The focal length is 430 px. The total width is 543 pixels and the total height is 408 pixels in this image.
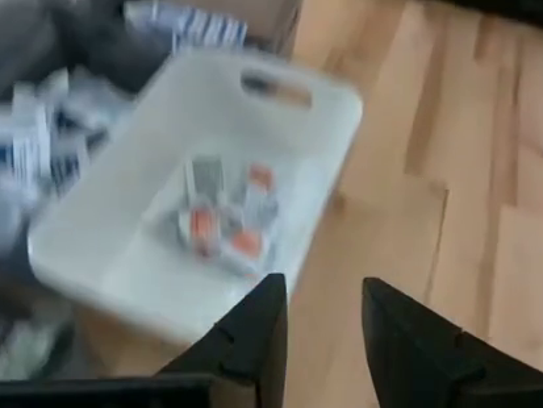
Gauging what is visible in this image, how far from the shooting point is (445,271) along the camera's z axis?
30.8 cm

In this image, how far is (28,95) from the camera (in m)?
0.34

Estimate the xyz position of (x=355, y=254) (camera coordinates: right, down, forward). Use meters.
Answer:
(0.063, 0.038, 0.314)

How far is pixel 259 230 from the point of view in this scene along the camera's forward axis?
317 mm

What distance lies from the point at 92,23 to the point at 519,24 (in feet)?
1.52

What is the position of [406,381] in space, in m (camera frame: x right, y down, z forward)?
(0.024, 0.032, 0.074)

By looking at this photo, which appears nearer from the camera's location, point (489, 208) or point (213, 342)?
point (213, 342)

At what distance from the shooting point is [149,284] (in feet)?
0.94

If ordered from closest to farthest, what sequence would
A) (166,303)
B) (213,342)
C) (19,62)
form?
1. (213,342)
2. (166,303)
3. (19,62)

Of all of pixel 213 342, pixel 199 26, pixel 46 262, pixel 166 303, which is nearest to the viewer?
pixel 213 342

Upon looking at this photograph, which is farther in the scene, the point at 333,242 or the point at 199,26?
the point at 199,26

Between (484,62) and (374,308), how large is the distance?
0.45 m

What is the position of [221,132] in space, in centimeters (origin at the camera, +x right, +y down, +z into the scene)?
(-4.2, -6.0, 36.4)

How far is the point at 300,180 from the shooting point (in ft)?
1.13

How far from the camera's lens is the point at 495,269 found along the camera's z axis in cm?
31.1

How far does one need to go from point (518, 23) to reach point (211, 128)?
1.306 feet

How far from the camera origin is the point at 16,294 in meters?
0.28

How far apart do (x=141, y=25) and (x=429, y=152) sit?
0.28 meters

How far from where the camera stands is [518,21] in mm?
497

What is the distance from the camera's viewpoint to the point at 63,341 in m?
0.27

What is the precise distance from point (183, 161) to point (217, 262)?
9.6cm

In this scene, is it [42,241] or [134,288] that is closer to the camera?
[42,241]

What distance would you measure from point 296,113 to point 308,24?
194mm
